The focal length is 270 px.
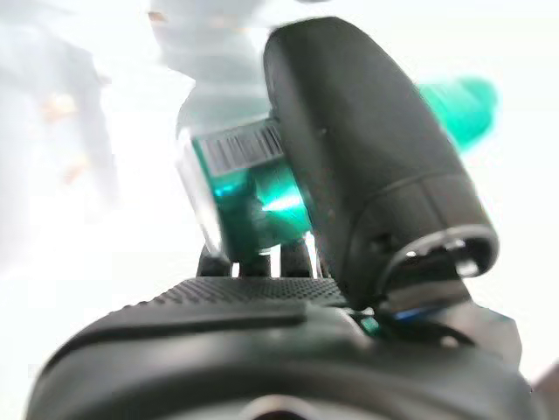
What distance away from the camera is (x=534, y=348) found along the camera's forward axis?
203mm

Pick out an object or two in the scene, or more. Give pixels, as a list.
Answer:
- can [249, 188]
